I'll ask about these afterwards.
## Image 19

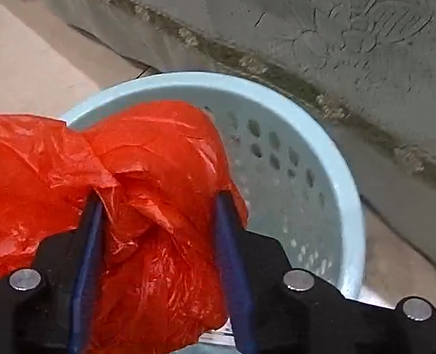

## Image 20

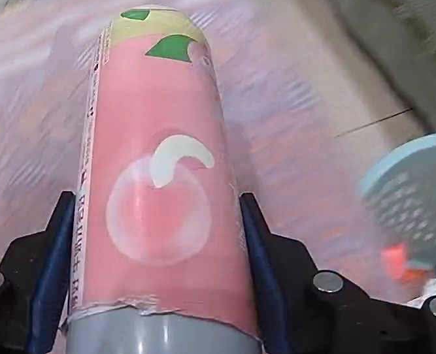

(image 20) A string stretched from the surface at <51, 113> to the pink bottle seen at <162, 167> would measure 23 centimetres.
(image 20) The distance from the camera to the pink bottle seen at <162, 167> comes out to 9 centimetres.
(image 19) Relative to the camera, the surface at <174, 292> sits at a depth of 11 centimetres.
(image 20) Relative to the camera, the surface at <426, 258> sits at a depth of 48 centimetres.
